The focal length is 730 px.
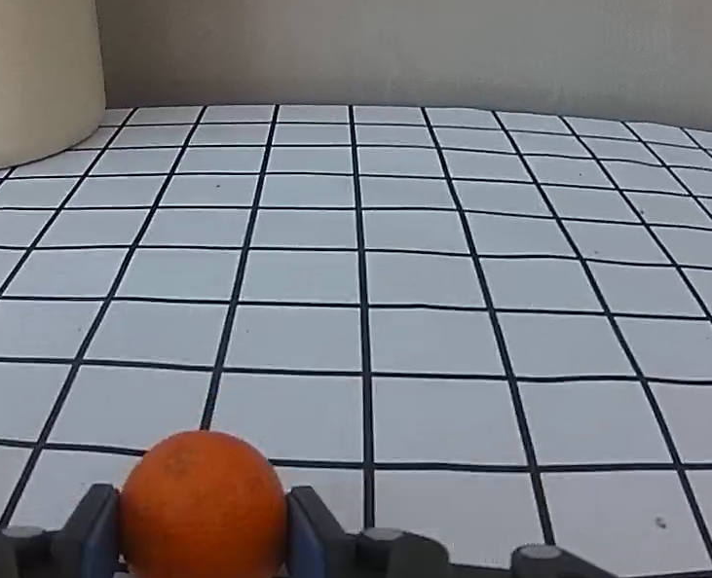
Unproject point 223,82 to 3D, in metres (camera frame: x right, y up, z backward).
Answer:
(-0.087, 0.142, -0.478)

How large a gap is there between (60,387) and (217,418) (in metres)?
0.053

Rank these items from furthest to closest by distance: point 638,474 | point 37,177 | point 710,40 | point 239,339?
point 710,40, point 37,177, point 239,339, point 638,474

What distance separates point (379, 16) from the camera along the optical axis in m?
0.459

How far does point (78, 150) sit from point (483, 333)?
26.1 cm

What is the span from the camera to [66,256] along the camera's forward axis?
0.286 metres

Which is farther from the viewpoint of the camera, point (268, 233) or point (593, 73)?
point (593, 73)

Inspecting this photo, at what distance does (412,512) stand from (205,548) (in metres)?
0.074

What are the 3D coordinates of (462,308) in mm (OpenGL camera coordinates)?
(39, -7, -264)

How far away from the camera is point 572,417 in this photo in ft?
0.702

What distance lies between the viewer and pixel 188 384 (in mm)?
219

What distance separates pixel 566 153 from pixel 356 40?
0.159m

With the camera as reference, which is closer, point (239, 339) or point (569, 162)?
point (239, 339)

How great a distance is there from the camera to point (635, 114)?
19.35 inches

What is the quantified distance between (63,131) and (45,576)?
0.341 m

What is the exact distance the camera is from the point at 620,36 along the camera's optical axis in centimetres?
46.4

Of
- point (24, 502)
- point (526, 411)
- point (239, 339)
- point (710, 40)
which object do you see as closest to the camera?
point (24, 502)

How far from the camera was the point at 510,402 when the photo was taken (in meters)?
0.220

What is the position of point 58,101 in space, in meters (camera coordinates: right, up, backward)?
(-0.160, 0.107, -0.370)

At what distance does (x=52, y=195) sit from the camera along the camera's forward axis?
0.337 meters

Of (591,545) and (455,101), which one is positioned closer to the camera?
(591,545)

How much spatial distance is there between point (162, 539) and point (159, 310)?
5.64 inches

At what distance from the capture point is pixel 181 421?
20.5 cm
